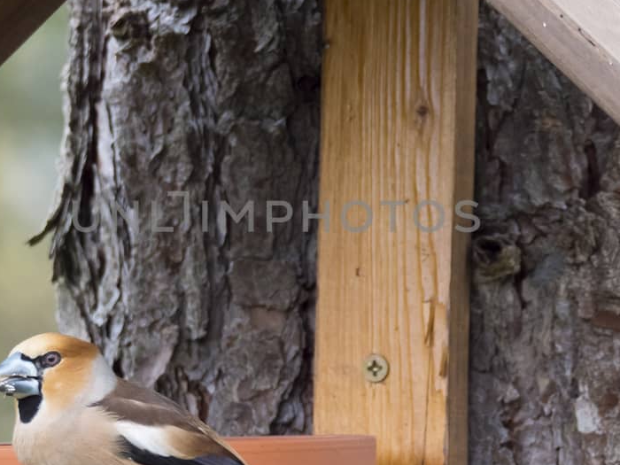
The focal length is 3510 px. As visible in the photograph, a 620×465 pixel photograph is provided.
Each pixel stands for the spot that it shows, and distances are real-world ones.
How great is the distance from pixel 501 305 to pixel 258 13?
0.72 meters

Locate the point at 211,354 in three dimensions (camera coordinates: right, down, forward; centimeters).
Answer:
(-17, 22, 620)

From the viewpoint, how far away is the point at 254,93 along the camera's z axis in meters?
6.20

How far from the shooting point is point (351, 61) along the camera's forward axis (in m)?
5.82

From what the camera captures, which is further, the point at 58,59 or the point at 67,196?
the point at 58,59

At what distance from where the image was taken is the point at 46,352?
4740 mm

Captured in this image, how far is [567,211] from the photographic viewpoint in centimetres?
590

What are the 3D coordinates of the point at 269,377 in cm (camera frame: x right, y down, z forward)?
(-7, 25, 607)

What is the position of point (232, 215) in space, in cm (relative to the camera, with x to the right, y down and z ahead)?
(-14, -3, 619)

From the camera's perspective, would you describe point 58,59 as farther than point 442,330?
Yes

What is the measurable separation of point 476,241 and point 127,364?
0.78 metres

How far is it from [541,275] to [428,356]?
374 millimetres

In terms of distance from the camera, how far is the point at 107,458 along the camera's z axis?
4449 mm

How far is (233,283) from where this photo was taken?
20.2ft

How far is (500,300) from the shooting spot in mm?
5930

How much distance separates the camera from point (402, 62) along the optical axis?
5.73 meters

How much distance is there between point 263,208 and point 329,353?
48cm

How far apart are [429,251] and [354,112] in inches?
11.8

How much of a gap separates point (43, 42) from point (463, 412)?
11.1m

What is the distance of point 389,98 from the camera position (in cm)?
576

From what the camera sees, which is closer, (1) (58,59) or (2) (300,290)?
(2) (300,290)
